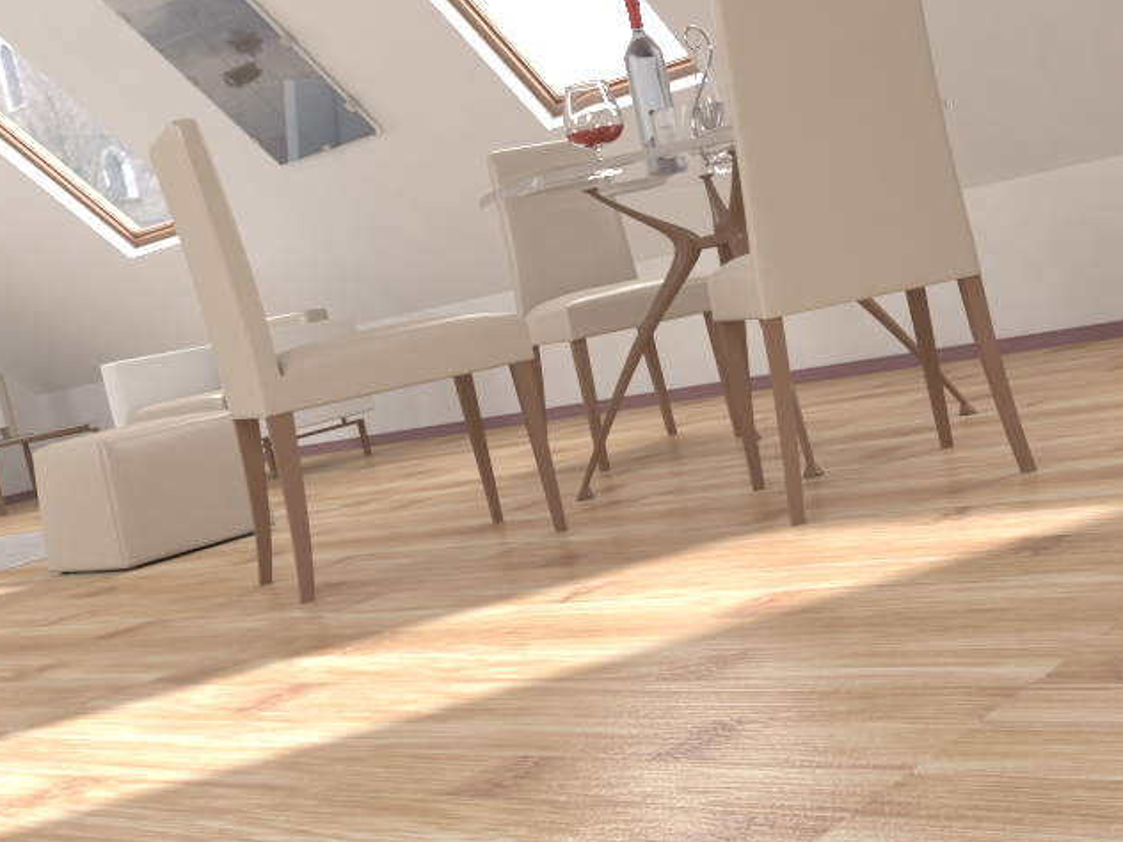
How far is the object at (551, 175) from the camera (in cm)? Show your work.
Edges: (504, 183), (599, 171)
True span ≈ 22.4 cm
Span in pixels = √((599 - 504)² + (183 - 171)²) = 96 px
Focal length ≈ 1580 px
Depth = focal length × true span / span in pixels = 1580 × 22.4 / 96 = 368.7 cm
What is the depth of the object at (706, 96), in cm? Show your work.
Edges: (698, 25), (698, 136)
True span ≈ 27.7 cm
Span in pixels = 136 - 25 = 111 px
Depth = focal length × true span / span in pixels = 1580 × 27.7 / 111 = 394.3 cm
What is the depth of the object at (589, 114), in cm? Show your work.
Edges: (598, 80), (598, 159)
True span ≈ 17.7 cm
Span in pixels = 159 - 80 = 79 px
Depth = focal length × true span / span in pixels = 1580 × 17.7 / 79 = 354.0 cm
